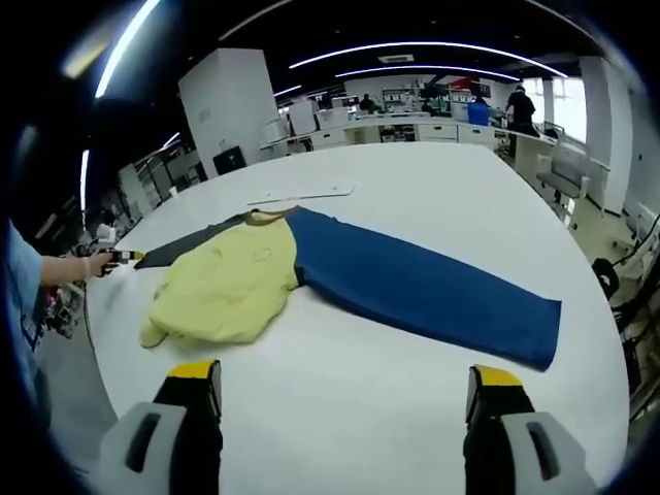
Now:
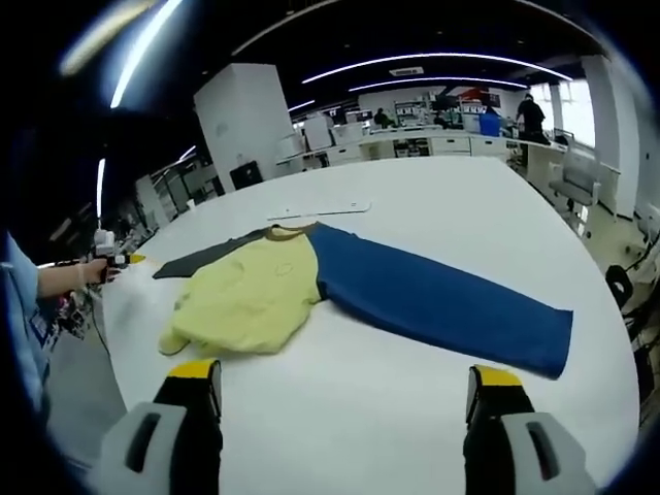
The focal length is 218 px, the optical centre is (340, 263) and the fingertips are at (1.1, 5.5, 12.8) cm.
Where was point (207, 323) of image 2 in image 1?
[185, 313]
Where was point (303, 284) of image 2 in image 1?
[281, 269]
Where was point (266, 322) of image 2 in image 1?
[244, 310]
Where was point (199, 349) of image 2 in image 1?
[177, 340]
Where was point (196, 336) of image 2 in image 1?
[173, 328]
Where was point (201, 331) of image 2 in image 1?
[179, 322]
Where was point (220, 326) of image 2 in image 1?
[198, 316]
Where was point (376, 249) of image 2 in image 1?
[358, 233]
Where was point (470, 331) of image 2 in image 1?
[456, 320]
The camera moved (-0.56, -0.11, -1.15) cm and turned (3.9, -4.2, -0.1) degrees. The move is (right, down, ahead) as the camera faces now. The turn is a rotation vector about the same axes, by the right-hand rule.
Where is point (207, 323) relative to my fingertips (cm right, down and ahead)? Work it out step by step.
In image 1: (185, 313)
Lens distortion: too large to triangulate
Depth by eye ≈ 22.0 cm
Right of the camera ≈ -16.0 cm
Down from the camera ≈ 7.1 cm
Offset = (right, down, depth) − fingertips = (-16.0, 7.1, 22.0) − (1.1, 5.5, 12.8) = (-17.1, 1.6, 9.2) cm
Between the fingers? no
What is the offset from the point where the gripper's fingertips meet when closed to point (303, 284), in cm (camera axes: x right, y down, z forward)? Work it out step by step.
In image 1: (281, 269)
Lens distortion: small
Corrected for the turn = (281, 269) rotated by (-3.9, 4.2, 0.1) degrees = (298, 284)
Shift in x = 298 − 303 = -5 px, too small to triangulate
Depth by eye ≈ 28.9 cm
Right of the camera = (x − centre x) × depth ÷ focal length = (303 − 340) × 28.9 ÷ 218 = -4.9 cm
Down from the camera = (y − centre y) × depth ÷ focal length = (284 − 263) × 28.9 ÷ 218 = 2.8 cm
Offset = (right, down, depth) − fingertips = (-4.9, 2.8, 28.9) − (1.1, 5.5, 12.8) = (-6.0, -2.7, 16.1) cm
Between the fingers? no
